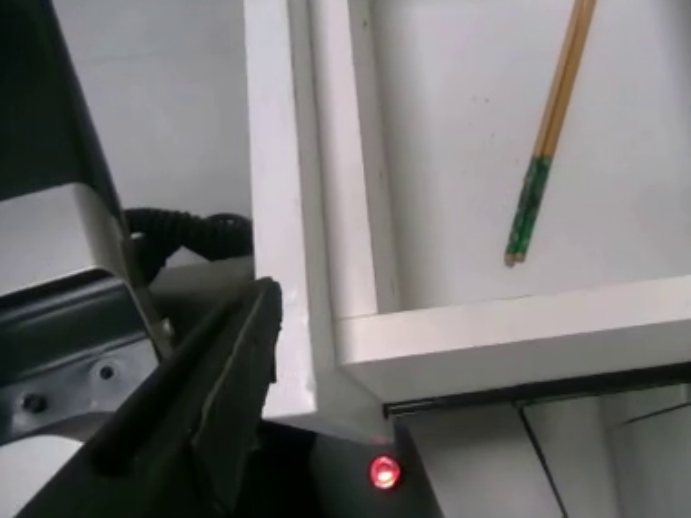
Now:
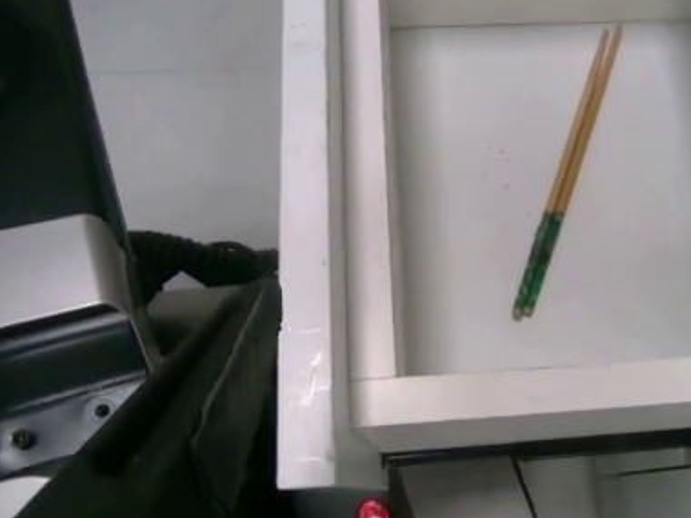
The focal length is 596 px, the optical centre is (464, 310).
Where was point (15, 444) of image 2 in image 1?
[26, 408]
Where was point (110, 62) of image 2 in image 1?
[100, 49]
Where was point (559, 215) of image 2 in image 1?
[546, 159]
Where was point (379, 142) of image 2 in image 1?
[350, 87]
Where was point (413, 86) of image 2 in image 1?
[393, 39]
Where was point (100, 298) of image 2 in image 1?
[95, 264]
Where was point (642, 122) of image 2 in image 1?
[627, 60]
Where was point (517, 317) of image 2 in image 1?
[509, 263]
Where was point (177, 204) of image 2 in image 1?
[177, 186]
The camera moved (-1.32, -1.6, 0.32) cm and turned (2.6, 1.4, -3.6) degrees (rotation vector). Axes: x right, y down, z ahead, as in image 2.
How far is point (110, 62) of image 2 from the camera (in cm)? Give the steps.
Same point in image 1: (100, 49)
Lens distortion: small
Corrected for the turn = (100, 49) rotated by (-2.6, -1.4, 3.6) degrees = (103, 55)
Parallax in x = 103 - 110 = -7 px, too small to triangulate
Depth ≈ 97.3 cm
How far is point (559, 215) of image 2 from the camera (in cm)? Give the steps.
Same point in image 1: (546, 159)
Lens distortion: small
Corrected for the turn = (546, 159) rotated by (-2.6, -1.4, 3.6) degrees = (539, 193)
Parallax in y = 193 - 215 = -22 px
Pixels from centre = 193 - 310 = -117 px
Depth = (focal length × move down - pixels from centre × move ahead) / parallax = (596 × (-1.6) - (-117) × 0.32) / (-22) = (-953.6 - (-37.44)) / (-22) = -916.16 / (-22) = 41.6 cm
